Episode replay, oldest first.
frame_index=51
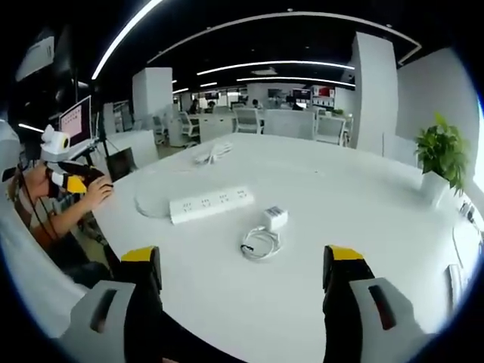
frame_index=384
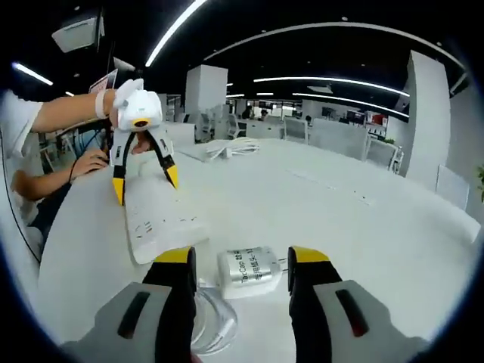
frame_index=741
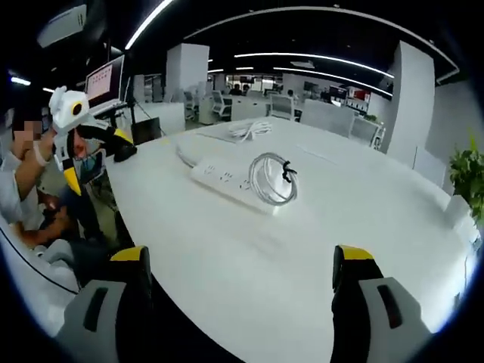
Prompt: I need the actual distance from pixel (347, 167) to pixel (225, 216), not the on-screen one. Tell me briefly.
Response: Around 17.6 in, point to point.

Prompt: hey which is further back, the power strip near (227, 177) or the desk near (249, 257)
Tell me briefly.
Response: It would be the power strip.

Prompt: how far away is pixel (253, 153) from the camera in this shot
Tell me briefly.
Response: Approximately 19.5 in.

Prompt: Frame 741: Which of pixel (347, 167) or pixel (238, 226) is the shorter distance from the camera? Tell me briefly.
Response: I'd say pixel (238, 226).

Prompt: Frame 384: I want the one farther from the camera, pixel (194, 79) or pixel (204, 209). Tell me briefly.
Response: Pixel (194, 79).

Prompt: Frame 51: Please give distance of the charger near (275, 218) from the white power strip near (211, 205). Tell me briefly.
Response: I'd say 5.8 in.

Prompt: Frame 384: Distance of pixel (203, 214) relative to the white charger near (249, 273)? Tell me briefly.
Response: About 5.4 in.

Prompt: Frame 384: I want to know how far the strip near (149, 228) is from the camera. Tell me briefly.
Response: Approximately 5.8 in.

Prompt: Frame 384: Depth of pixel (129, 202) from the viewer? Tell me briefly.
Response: It's roughly 7.4 in from the lens.

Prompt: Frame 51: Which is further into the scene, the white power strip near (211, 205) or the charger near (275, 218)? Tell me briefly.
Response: The more distant is the white power strip.

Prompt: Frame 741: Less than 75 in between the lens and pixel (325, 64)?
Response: No.

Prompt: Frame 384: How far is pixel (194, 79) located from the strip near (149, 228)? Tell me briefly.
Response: I'd say 202.7 in.

